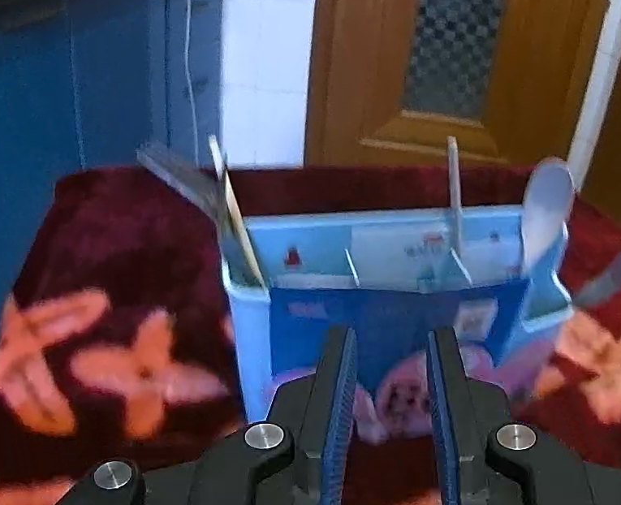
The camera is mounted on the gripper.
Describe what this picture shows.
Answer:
A two-fingered black gripper faces a light-blue divided container holding utensils, set on a dark red cloth with orange flower shapes.
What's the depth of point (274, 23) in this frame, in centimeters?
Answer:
About 142.0 centimeters.
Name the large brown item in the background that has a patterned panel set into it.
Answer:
A wooden door
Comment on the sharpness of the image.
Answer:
Somewhat soft and blurry
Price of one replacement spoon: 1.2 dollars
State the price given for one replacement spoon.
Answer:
One replacement spoon costs 1.2 dollars.
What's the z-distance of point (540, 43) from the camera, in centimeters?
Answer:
About 127.6 centimeters.
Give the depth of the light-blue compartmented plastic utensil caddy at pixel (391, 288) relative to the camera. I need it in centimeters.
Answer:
About 20.8 centimeters.
